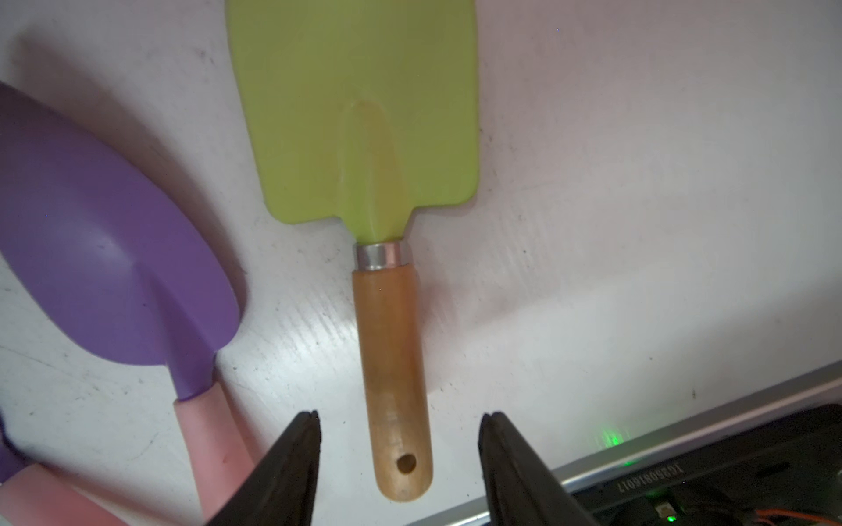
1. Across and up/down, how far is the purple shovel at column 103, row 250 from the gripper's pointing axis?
Shift 11.1 cm left and 4.4 cm up.
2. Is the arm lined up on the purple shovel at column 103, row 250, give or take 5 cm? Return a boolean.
false
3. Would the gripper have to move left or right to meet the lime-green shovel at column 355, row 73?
Left for the lime-green shovel at column 355, row 73.
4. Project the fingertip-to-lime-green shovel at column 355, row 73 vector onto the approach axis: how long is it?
Still 3.9 cm.
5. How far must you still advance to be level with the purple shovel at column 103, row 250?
3.4 cm forward.
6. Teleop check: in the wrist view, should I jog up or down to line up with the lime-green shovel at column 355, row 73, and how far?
Estimate: 9.6 cm up.
